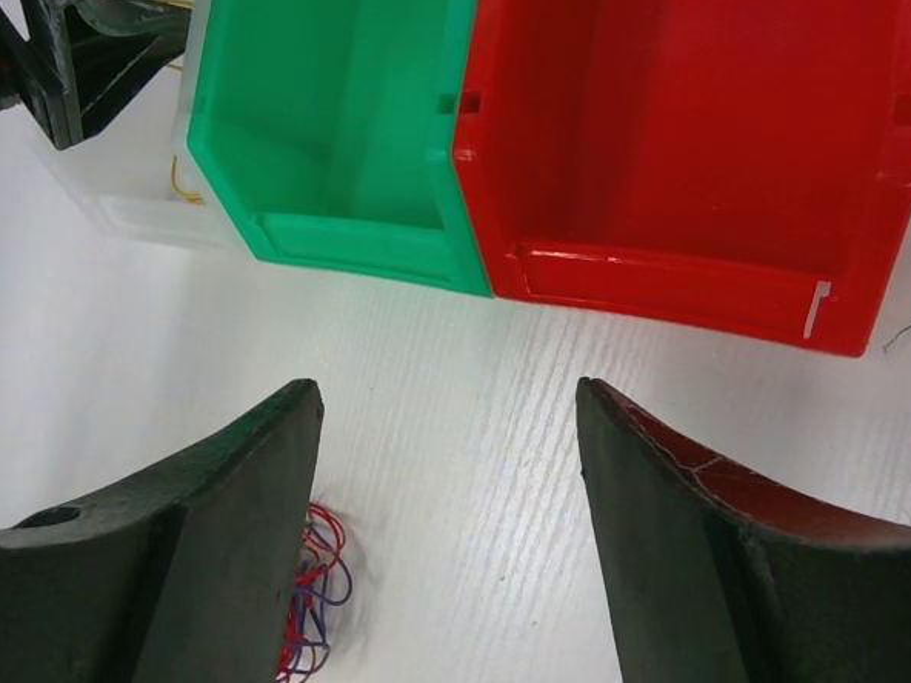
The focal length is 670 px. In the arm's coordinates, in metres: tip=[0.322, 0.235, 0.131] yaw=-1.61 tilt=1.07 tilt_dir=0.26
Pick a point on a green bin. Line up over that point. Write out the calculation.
Green bin: at (337, 28)
Where the gripper would land: (597, 390)
Error right in the picture ≈ -0.114 m
Error up in the picture ≈ 0.170 m
Picture right, in the arm's axes = (cos(yaw), sin(yaw)) = (cos(-1.61), sin(-1.61)) = (-0.039, -0.999)
Picture up, in the arm's axes = (-sin(yaw), cos(yaw)) = (0.999, -0.039)
Move = error right · picture right + error up · picture up = -0.114 · (-0.039, -0.999) + 0.170 · (0.999, -0.039) = (0.174, 0.107) m
Goal = tip + move = (0.322, 0.235) + (0.174, 0.107) = (0.496, 0.342) m
Distance to move = √(0.174² + 0.107²) = 0.204 m
Lined up before the move (within 0.02 m)? 0.204 ≥ 0.02, so no
